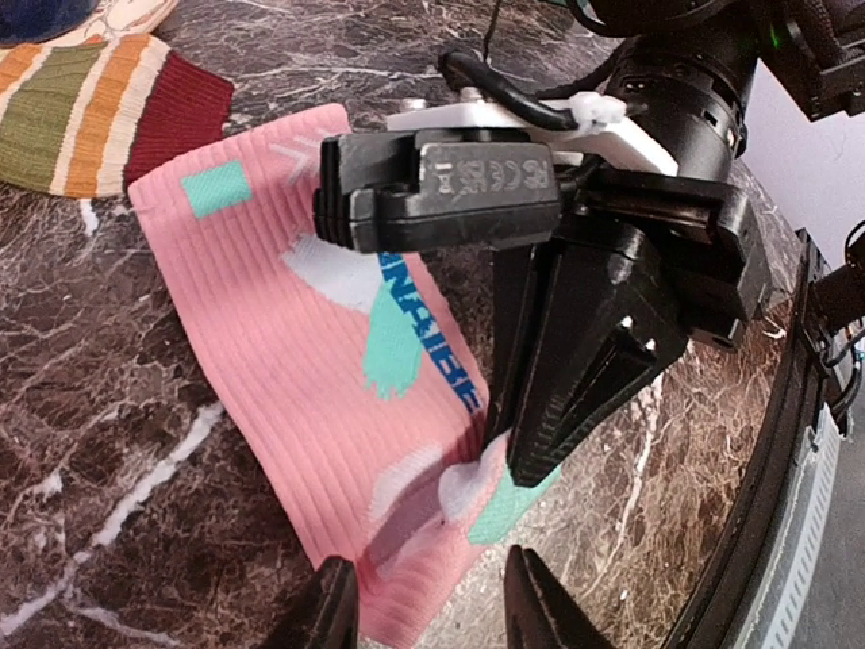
Compared with the jaws, the pink ribbed fabric sock at (334,357) is further to the left in the image.
In this photo, the way the pink ribbed fabric sock at (334,357) must go, left or right, to reach the striped sock at (95,115) is left.
Vertical direction of the pink ribbed fabric sock at (334,357) from the striped sock at (95,115) in the frame: down
